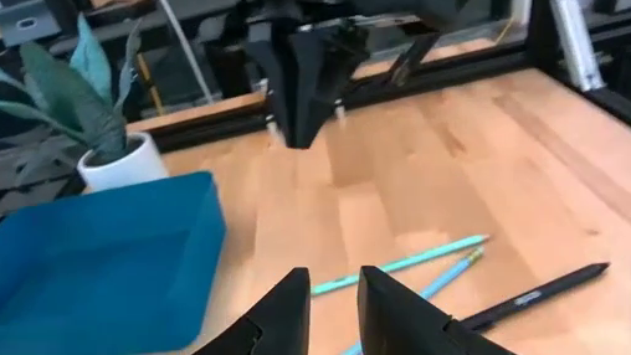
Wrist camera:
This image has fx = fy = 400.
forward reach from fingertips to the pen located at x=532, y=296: 159mm
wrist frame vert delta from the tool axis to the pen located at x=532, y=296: 100mm down
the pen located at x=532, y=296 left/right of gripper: right
